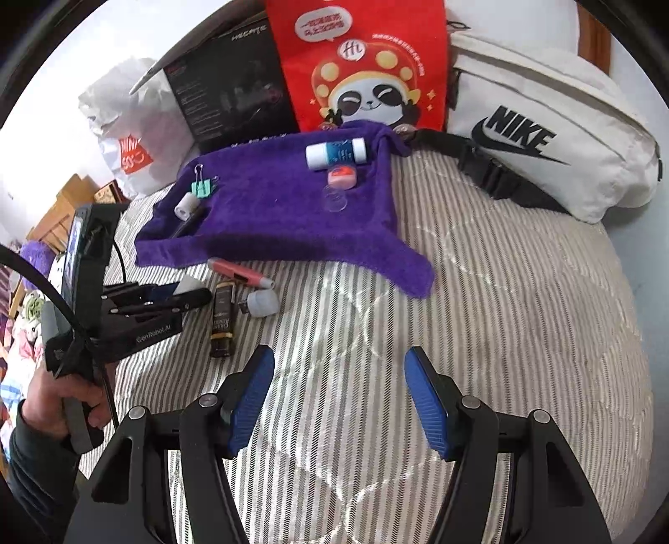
**Need depth of pixel (133, 274) from the camera.
1. 14.5 cm
2. 61.7 cm
3. 29.9 cm**
3.

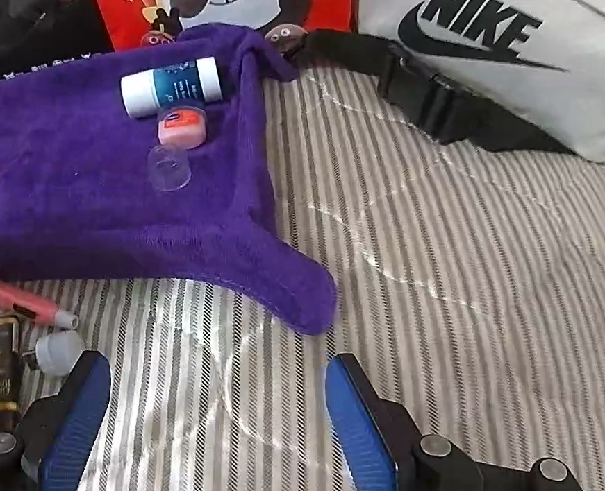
**Need depth of pixel (16, 188) from the camera.
1. 49.5 cm
2. 88.5 cm
3. 27.6 cm
4. 15.4 cm**
3.

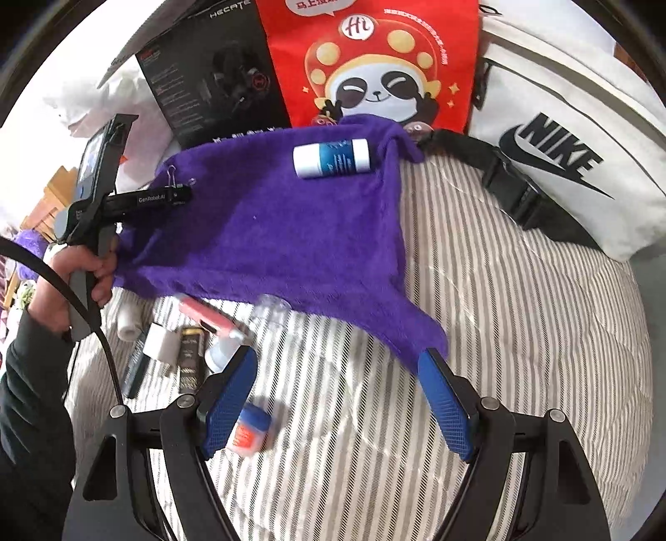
**Need depth of pixel (397, 410) from the camera.
1. 27.8 cm
2. 15.0 cm
3. 51.3 cm
4. 94.6 cm**
2.

